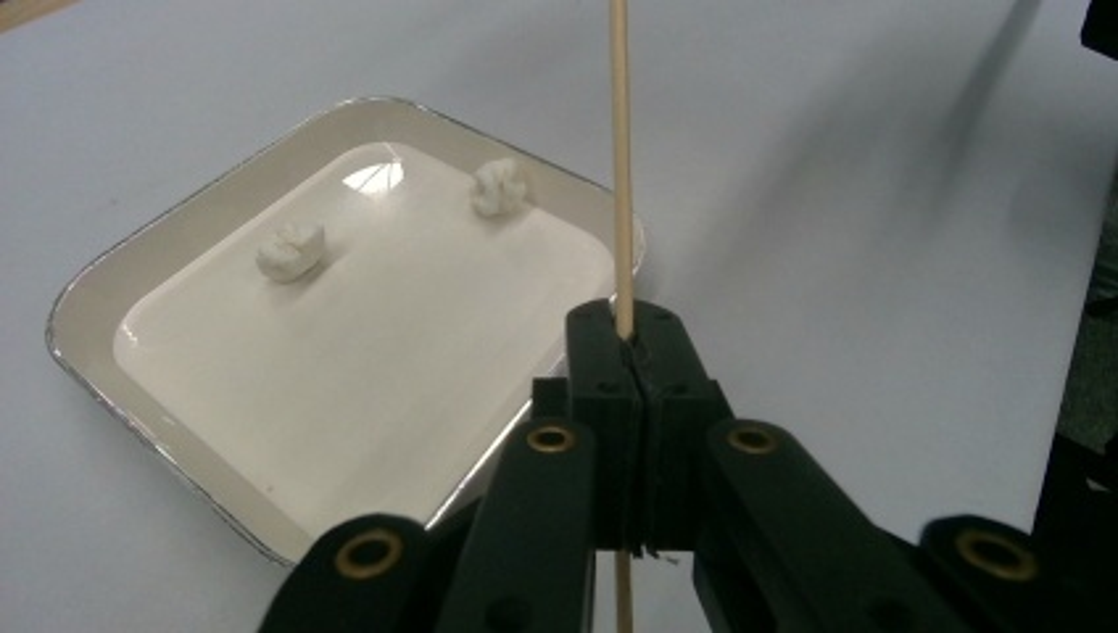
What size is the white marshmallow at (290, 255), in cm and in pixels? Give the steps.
Physical size ≈ 1.9 cm
Opposite edges: (290, 225), (290, 280)
Size in the image = 280 - 225 = 55 px
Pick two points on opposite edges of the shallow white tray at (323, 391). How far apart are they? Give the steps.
Physical size ≈ 14.9 cm
Opposite edges: (186, 473), (494, 140)
Size in the image = √((494 - 186)² + (473 - 140)²) = 454 px
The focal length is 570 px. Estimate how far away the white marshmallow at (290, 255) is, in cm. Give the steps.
Distance = focal length × physical size / size in the image = 570 × 1.9 / 55 = 19.7 cm
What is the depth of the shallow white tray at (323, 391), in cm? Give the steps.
Distance = focal length × physical size / size in the image = 570 × 14.9 / 454 = 18.7 cm
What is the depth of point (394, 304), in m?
0.19
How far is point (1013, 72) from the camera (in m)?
0.27
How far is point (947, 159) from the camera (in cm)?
23.6
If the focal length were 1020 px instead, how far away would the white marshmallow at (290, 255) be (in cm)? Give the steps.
Distance = focal length × physical size / size in the image = 1020 × 1.9 / 55 = 35.2 cm
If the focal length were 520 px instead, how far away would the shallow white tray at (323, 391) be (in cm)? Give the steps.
Distance = focal length × physical size / size in the image = 520 × 14.9 / 454 = 17.1 cm
